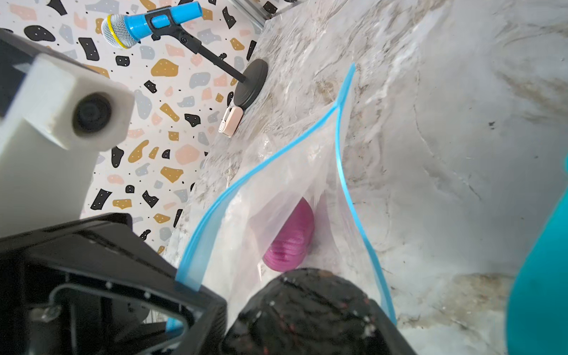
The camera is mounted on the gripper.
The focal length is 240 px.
What is the true 3D distance from the point at (19,154) to the point at (198,94) in cm?
About 60.6 cm
Let me check the distance from the point at (25,239) to the point at (485,52). Answer in cm.
About 30.9 cm
How far does the point at (364,91) lie from the point of view of this shot in cm?
About 27.5 cm
